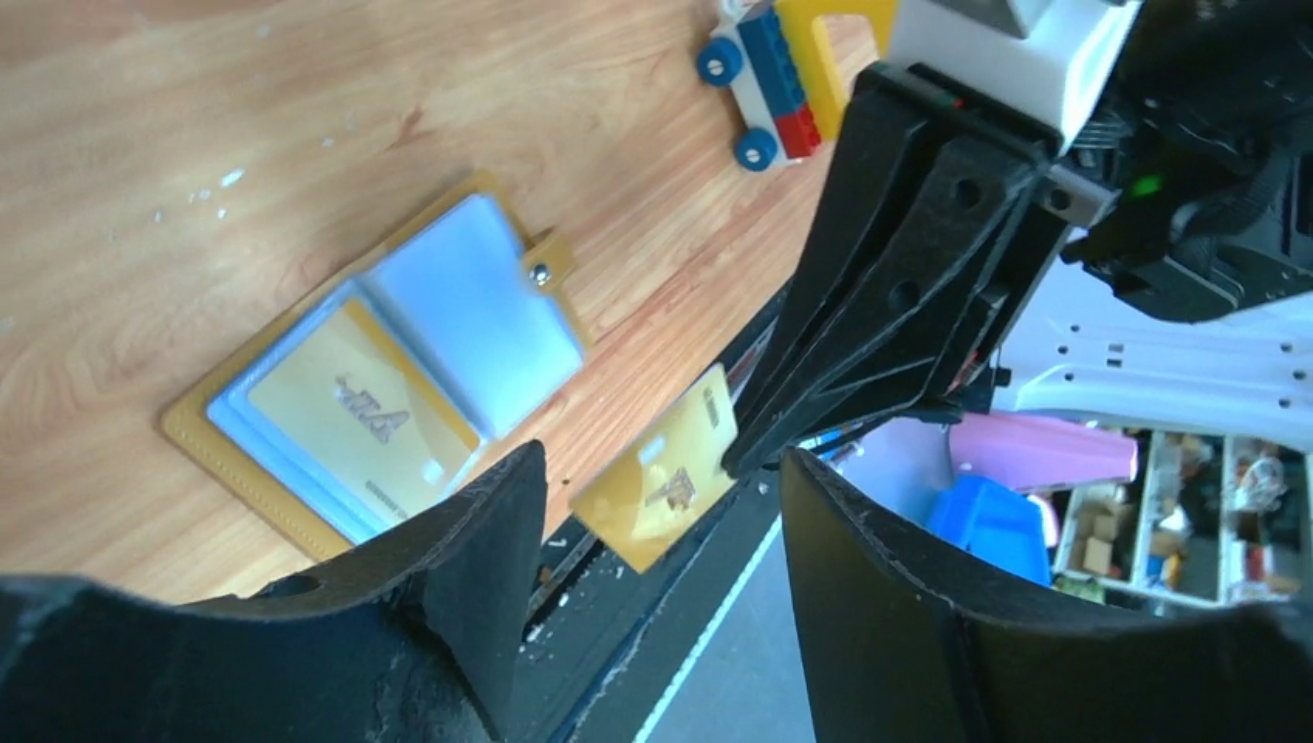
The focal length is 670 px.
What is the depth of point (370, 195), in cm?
26.7
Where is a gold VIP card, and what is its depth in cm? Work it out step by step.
Location: (654, 491)
Opposite edges: (604, 539), (733, 414)
Size in the image = √((733 − 604)² + (539 − 414)²) = 180 px
Real size ≈ 5.3 cm
Depth = focal length × real size / size in the image = 670 × 5.3 / 180 = 19.7 cm
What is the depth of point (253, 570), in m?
0.241
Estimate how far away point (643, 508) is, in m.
0.196
